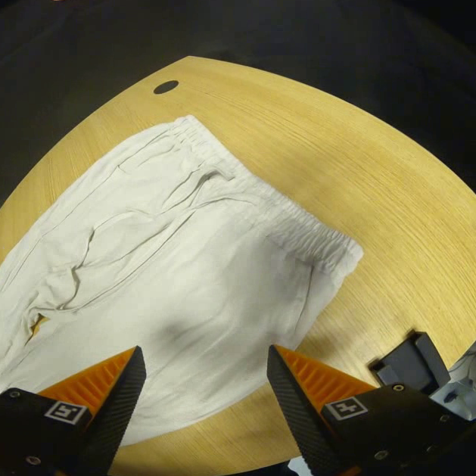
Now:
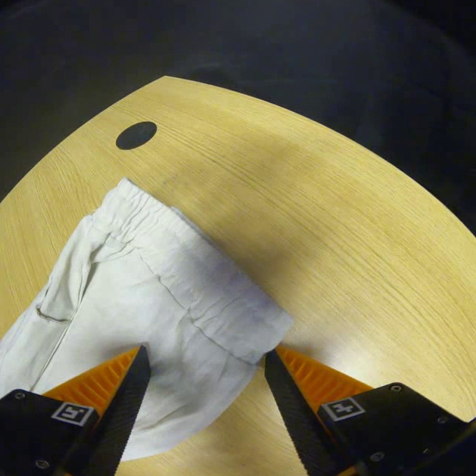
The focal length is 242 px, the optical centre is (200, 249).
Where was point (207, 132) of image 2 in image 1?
[217, 87]
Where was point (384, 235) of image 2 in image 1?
[325, 131]
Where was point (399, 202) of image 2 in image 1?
[343, 116]
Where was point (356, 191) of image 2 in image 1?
[308, 110]
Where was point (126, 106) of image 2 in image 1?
[165, 75]
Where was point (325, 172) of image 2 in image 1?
[288, 102]
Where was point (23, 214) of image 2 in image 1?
[86, 140]
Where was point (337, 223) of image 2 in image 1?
[289, 124]
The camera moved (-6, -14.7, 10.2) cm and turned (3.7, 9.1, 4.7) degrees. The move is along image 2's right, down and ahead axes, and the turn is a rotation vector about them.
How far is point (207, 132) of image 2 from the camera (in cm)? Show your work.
Match in image 1: (217, 87)
Lens distortion: too large to triangulate
Estimated depth: about 25.9 cm
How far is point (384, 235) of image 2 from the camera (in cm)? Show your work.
Match in image 1: (325, 131)
Lens distortion: too large to triangulate
Estimated depth: about 16.9 cm
